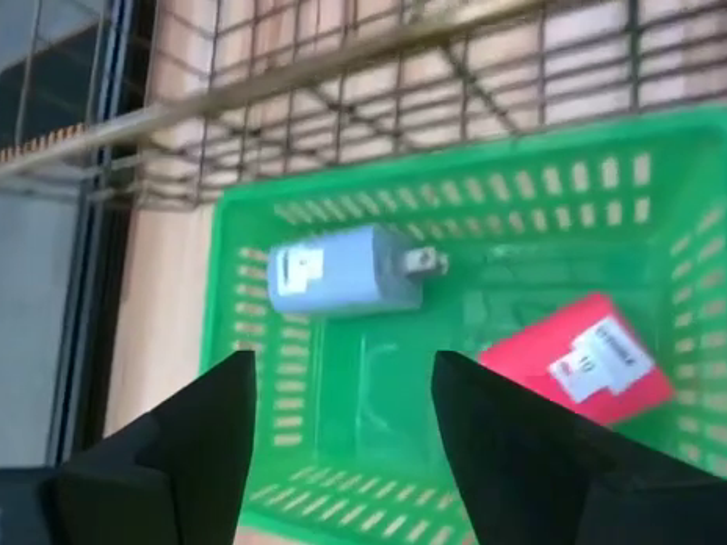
1. Are you pointing at the green bin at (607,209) closely enough that the miss is under 40 millimeters?
No.
2. Robot self-check: advance 20 millimeters in gripper direction; still short of the green bin?
Yes.
3. Quick one: depth of the white card at (629,362)? No need to be exact.
130 millimeters.
